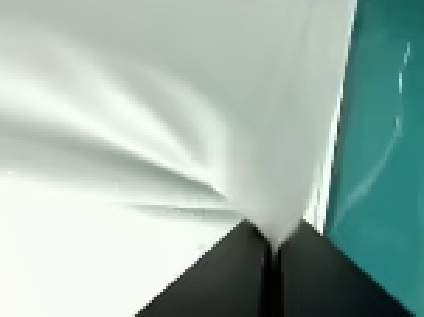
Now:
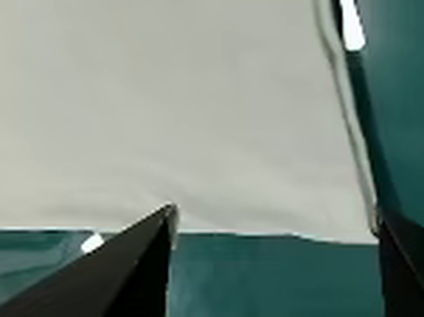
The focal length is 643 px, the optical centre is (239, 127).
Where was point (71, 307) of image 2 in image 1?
on the gripper
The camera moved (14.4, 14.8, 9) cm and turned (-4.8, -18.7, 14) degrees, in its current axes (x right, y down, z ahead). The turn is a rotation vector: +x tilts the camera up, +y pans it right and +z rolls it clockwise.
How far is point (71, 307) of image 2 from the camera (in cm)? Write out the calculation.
In image 1: it moves with the camera, so can't triangulate
Depth ≈ 10.7 cm
